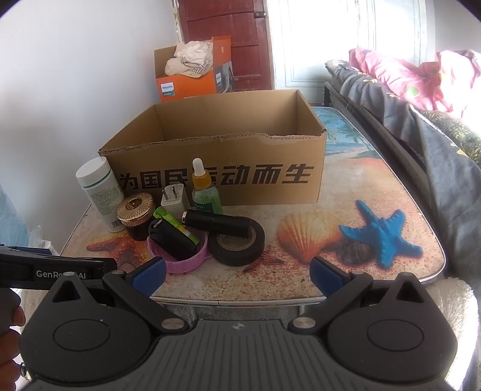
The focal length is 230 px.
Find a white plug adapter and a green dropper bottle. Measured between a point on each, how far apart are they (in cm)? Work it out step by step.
White plug adapter: at (173, 200), depth ≈ 32.4 cm
Green dropper bottle: at (204, 192), depth ≈ 30.3 cm
Gap in the image plane ≈ 5.1 cm
Depth gap = 32.4 − 30.3 = 2.1 cm
Straight-line distance = √(gap in the image plane² + depth gap²) = √(5.1² + 2.1²) = 5.5 cm
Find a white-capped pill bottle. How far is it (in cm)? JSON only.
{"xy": [99, 192], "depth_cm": 29.2}
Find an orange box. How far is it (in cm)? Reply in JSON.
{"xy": [191, 81], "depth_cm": 123.3}
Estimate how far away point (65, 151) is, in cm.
74.2
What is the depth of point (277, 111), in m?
0.445
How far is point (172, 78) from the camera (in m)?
1.244
